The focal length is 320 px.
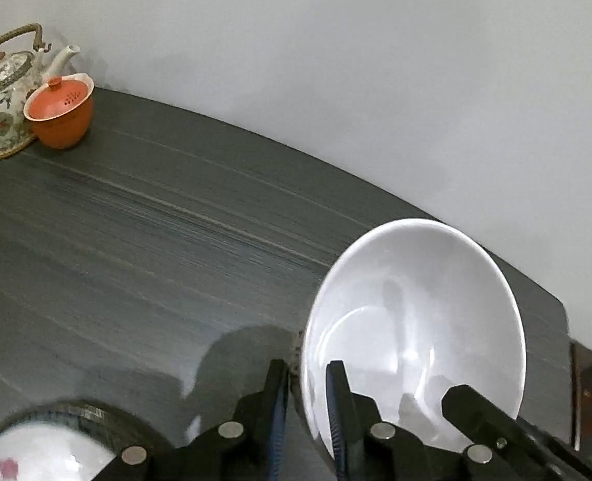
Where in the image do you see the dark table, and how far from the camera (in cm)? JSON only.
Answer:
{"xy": [105, 248], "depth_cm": 25.1}

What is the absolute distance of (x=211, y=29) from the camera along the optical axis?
0.275 meters

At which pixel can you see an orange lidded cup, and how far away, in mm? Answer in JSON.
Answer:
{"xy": [61, 113], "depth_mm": 236}

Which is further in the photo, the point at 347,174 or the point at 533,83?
the point at 347,174

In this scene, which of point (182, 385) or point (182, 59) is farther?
point (182, 59)

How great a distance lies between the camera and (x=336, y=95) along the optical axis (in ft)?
1.037

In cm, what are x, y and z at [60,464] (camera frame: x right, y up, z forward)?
(-17.0, -14.7, 13.4)

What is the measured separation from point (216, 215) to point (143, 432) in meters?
0.206

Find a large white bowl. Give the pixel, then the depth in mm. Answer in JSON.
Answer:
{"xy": [415, 320], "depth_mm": 151}

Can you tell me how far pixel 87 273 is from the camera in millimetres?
234

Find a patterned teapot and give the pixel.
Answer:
[1,98]

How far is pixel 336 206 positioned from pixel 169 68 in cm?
26.1

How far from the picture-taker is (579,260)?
37.8cm

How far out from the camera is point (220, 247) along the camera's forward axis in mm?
289

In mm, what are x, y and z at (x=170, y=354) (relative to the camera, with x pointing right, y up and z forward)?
(-101, -88, 229)

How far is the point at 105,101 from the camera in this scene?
1.093 feet

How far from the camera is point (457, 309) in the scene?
14.5 centimetres

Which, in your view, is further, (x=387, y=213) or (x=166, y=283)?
(x=387, y=213)

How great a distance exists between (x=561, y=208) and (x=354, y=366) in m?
0.398

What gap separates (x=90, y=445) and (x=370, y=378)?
0.205 meters

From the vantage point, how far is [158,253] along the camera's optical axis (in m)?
0.266
